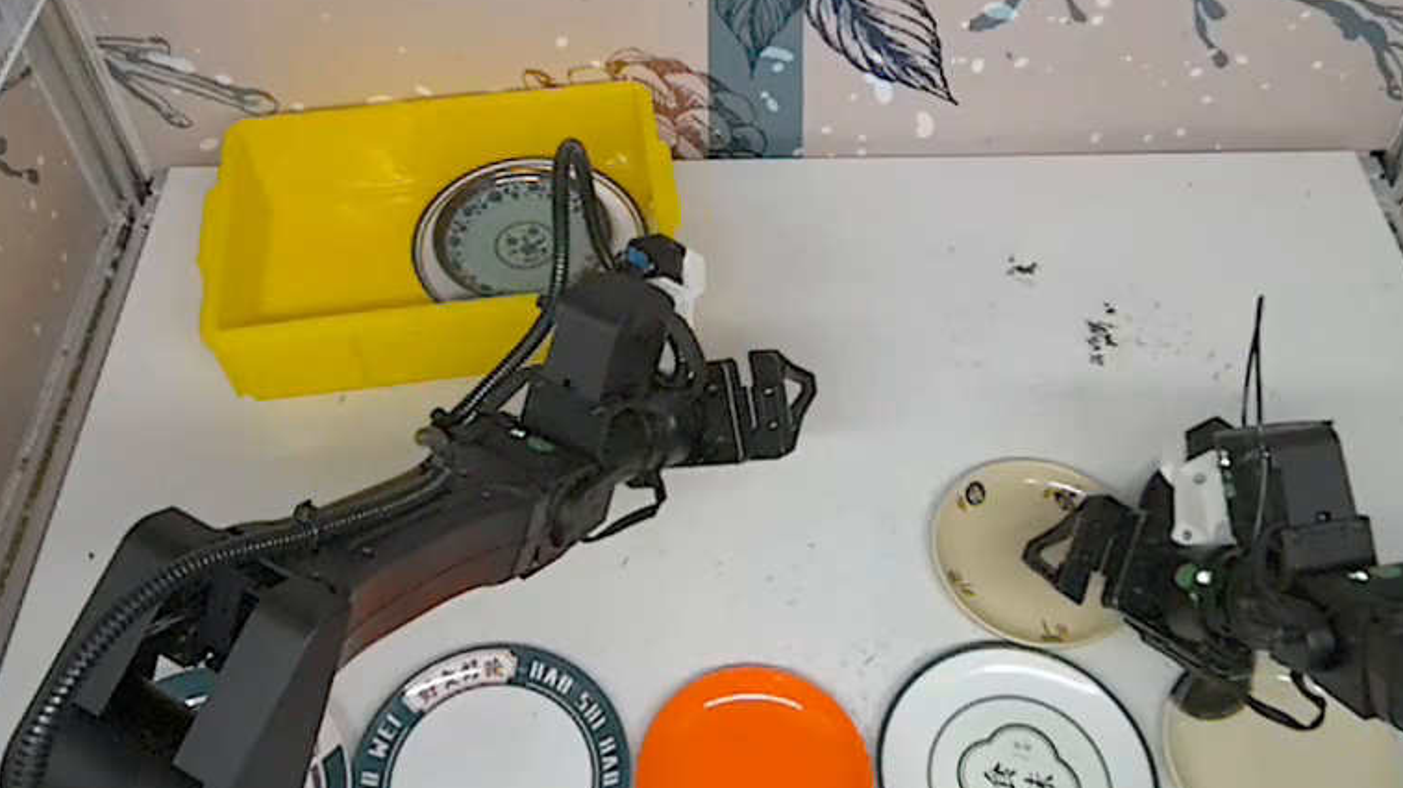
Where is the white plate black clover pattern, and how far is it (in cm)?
(1015, 785), 87.3 cm
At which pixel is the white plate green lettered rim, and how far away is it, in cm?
(487, 785), 87.7 cm
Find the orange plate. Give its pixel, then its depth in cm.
(756, 781), 87.5 cm
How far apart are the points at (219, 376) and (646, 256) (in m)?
0.411
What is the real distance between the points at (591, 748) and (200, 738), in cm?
44.4
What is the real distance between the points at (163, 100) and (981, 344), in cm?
77.0
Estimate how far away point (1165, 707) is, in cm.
89.7
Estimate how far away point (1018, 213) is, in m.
1.216
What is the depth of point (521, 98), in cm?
121.4
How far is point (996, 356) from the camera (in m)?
1.124
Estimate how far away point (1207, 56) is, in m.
1.214
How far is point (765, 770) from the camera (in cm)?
88.1
